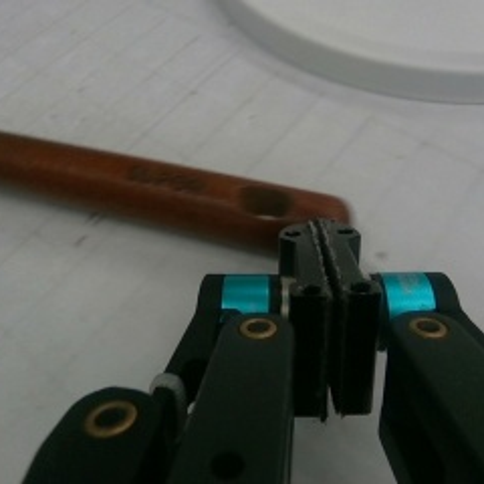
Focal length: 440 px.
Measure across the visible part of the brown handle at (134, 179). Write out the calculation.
Real size ~ 1.7 cm
Opposite edges: (128, 215), (139, 157)
Size in the image = sqrt((139 - 128)**2 + (215 - 157)**2) = 59 px
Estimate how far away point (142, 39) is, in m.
0.174
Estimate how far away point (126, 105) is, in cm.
15.6
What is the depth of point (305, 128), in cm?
14.5
